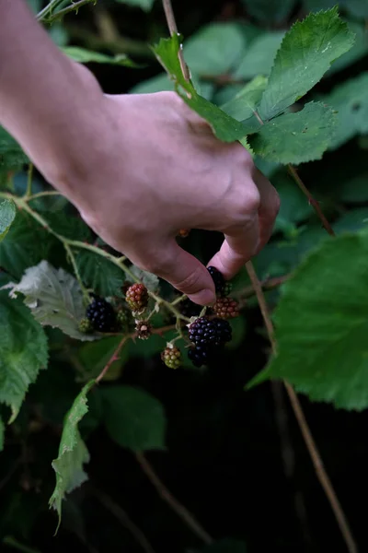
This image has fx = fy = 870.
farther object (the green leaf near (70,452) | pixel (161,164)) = green leaf near (70,452)
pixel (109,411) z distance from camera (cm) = 71
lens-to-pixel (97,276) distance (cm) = 55
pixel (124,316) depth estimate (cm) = 53
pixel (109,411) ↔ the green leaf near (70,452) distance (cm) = 20
